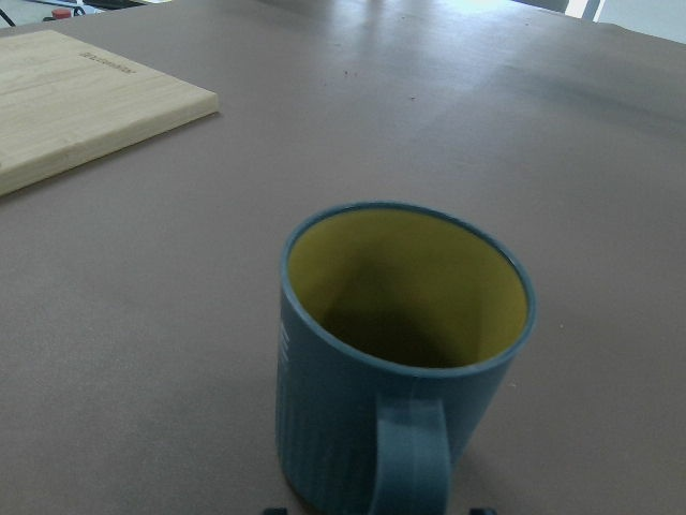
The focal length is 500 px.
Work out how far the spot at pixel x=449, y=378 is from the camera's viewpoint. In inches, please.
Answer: About 5.1 in.
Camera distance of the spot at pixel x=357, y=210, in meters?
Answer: About 0.184 m.
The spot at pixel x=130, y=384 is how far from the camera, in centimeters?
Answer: About 22.3 cm.
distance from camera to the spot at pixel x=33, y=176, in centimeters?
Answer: About 33.0 cm.
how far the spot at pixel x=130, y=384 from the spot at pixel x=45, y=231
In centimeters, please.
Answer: About 13.3 cm.
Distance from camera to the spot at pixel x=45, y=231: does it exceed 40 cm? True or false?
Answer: False.
